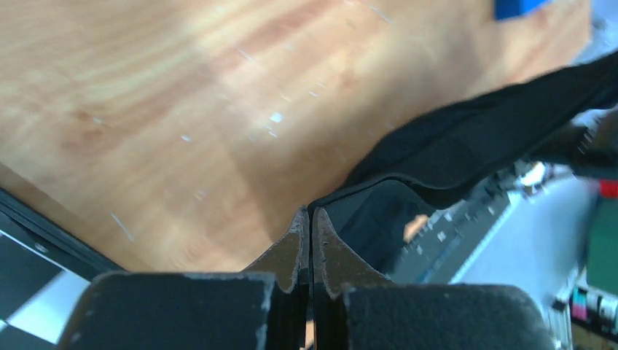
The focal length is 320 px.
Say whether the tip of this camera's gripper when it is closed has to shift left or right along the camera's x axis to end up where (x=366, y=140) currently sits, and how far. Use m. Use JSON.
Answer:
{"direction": "right", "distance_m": 0.051}

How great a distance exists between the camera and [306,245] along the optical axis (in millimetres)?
99

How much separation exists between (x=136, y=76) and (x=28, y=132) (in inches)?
2.51

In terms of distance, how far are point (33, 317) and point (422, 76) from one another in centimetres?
36.1

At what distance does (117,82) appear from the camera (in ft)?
0.613

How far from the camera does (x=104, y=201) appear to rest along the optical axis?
195mm

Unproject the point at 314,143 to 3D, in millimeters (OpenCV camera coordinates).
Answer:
(0, -30, 272)

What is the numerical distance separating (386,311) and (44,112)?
21.5cm

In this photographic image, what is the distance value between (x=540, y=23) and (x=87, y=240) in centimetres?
58.5

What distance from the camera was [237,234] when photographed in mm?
250

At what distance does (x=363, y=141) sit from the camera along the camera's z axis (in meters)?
0.303

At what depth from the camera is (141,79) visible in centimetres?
19.3

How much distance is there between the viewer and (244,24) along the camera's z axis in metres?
0.220

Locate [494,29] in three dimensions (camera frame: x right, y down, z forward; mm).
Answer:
(222, -183, 384)

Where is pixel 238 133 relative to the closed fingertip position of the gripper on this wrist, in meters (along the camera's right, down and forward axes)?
(-0.055, -0.051, 0.084)

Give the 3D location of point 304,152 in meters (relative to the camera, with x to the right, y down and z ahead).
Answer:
(-0.008, -0.022, 0.269)

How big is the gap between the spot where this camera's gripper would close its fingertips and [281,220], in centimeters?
12.5

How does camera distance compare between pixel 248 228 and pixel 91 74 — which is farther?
pixel 248 228

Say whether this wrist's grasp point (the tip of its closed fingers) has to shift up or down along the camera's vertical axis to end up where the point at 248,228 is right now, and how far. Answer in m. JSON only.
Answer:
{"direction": "down", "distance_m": 0.024}

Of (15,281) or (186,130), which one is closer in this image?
(15,281)

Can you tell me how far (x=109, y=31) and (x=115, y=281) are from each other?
0.199m

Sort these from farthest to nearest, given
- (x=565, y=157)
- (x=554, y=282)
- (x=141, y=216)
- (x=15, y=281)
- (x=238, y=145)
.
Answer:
(x=554, y=282) → (x=565, y=157) → (x=238, y=145) → (x=141, y=216) → (x=15, y=281)

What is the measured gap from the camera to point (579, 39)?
1.705 ft

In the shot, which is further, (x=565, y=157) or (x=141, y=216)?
(x=565, y=157)

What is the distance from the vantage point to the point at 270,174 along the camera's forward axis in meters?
0.256

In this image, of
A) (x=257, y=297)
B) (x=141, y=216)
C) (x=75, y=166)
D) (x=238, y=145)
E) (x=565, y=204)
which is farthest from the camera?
(x=565, y=204)

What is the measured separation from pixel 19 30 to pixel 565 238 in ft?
2.899
